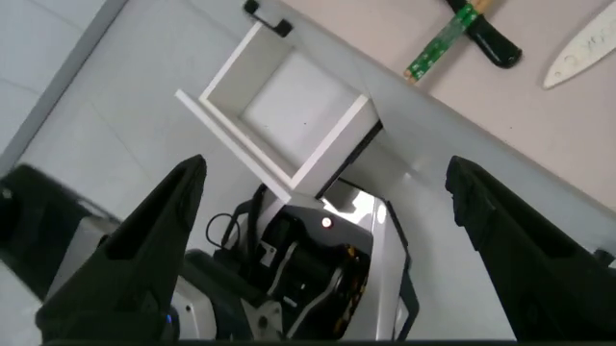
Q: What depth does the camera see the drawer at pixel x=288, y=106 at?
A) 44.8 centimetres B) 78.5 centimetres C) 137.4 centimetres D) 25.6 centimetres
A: B
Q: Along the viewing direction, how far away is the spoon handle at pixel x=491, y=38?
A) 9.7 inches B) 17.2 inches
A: A
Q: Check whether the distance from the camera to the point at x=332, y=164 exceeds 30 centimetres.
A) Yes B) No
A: A
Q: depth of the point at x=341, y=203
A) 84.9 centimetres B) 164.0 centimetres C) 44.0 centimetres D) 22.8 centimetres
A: A
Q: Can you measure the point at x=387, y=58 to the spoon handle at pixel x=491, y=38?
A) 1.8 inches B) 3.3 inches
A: B
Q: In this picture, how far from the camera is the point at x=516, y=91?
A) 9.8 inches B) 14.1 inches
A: A
